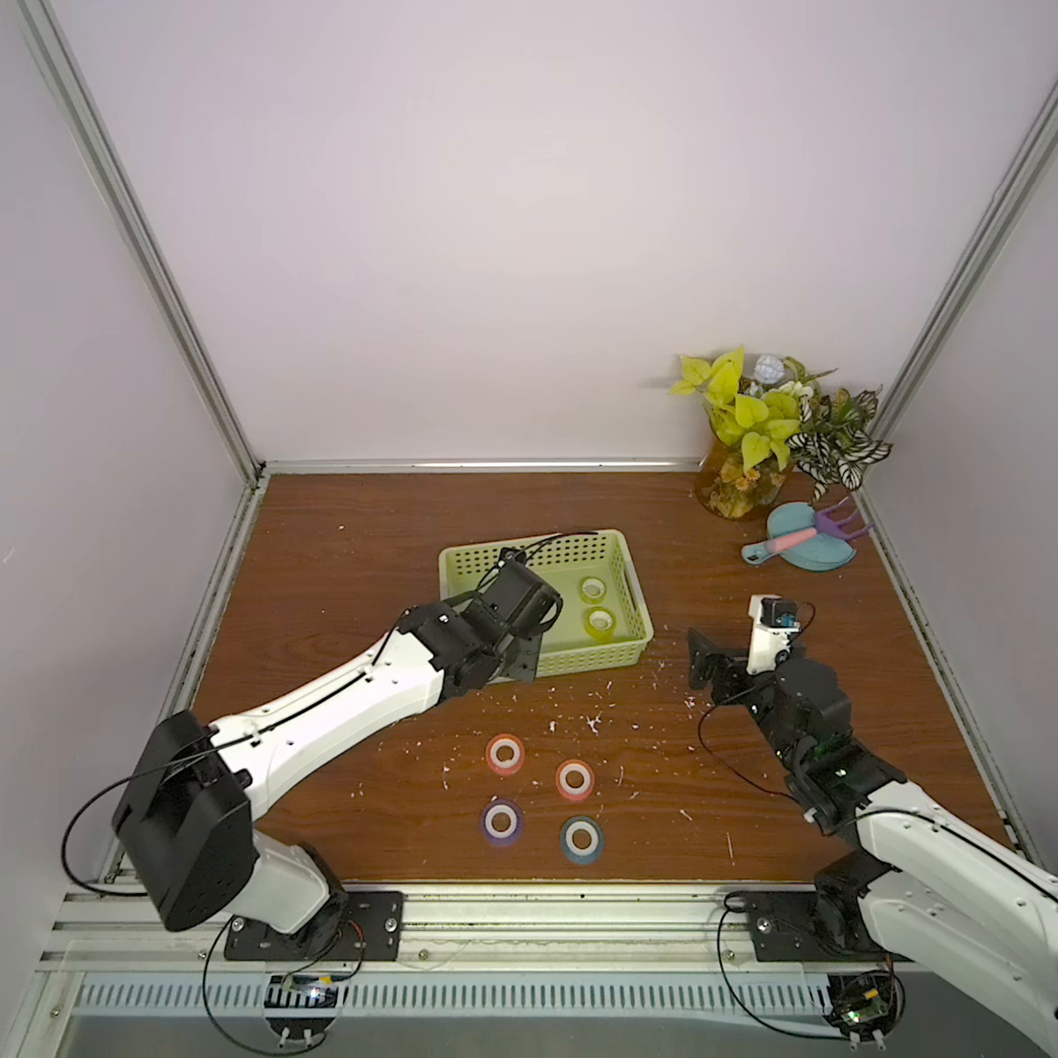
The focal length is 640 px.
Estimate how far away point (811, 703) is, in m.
0.620
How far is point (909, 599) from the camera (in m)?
1.097
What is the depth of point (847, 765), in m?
0.633
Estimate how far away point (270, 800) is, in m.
0.453
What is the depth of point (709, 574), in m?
1.081
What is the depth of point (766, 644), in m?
0.740
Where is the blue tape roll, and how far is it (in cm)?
(582, 836), 81.0 cm
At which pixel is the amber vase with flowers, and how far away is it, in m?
(736, 490), 1.099 m
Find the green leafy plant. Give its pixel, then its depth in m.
(823, 436), 0.910 m
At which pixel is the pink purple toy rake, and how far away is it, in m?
(824, 525), 1.133 m
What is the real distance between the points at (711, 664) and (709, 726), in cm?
7.3
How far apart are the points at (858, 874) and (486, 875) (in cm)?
41.8
